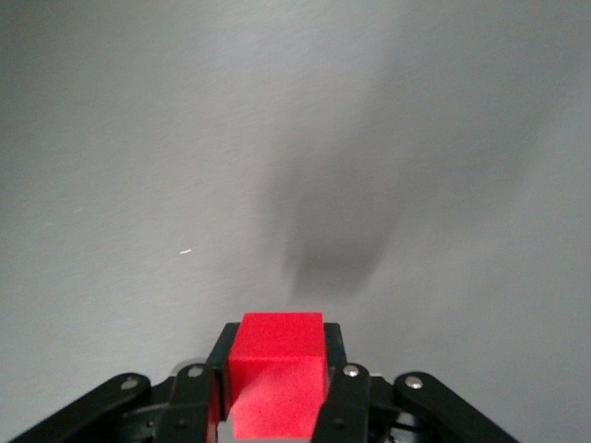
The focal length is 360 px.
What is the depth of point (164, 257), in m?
0.21
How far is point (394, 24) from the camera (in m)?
0.19
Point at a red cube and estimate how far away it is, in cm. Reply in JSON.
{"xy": [278, 354], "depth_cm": 12.3}
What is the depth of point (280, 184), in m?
0.20
